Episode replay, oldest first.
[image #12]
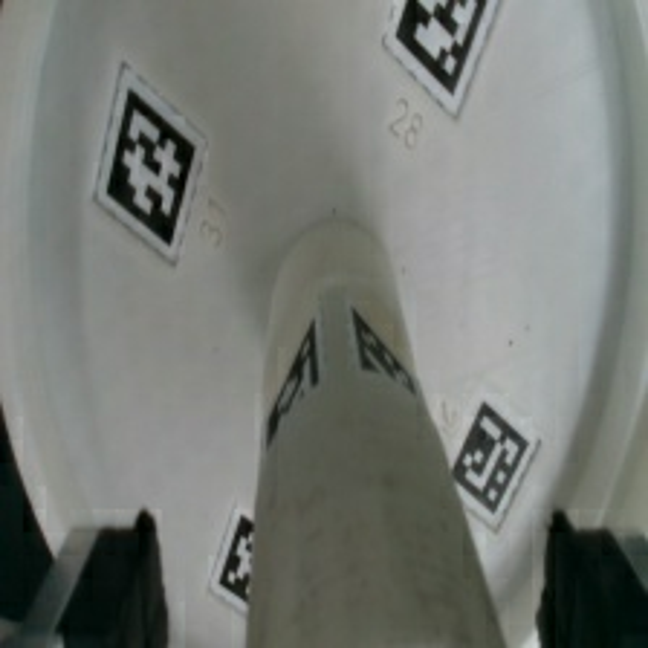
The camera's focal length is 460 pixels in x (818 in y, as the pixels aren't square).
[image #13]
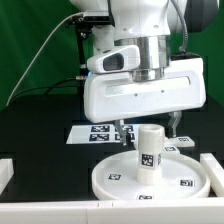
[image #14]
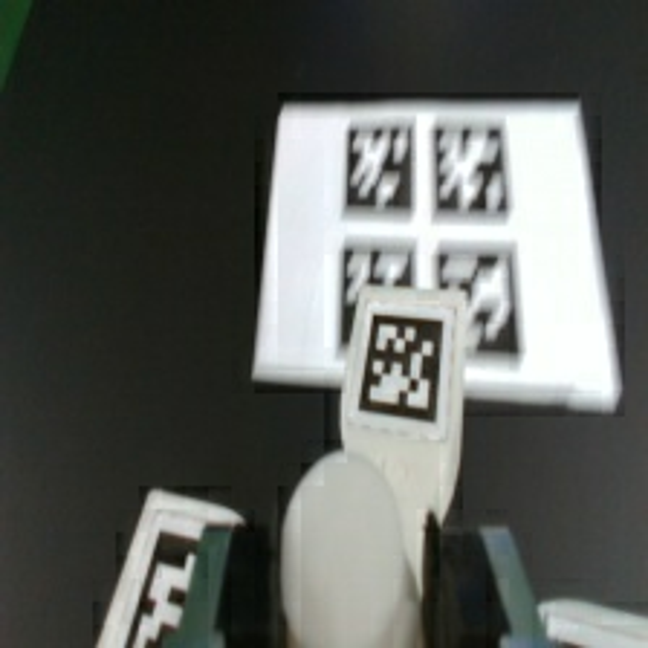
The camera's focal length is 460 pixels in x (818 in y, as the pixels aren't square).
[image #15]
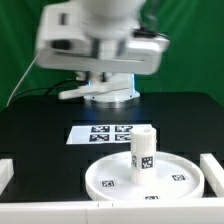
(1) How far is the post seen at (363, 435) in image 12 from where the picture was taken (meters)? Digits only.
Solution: 0.080
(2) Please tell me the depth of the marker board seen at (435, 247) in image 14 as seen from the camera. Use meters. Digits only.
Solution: 0.297
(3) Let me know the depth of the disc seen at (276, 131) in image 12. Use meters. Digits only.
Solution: 0.135
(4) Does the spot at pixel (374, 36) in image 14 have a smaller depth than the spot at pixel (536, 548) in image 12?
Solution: no
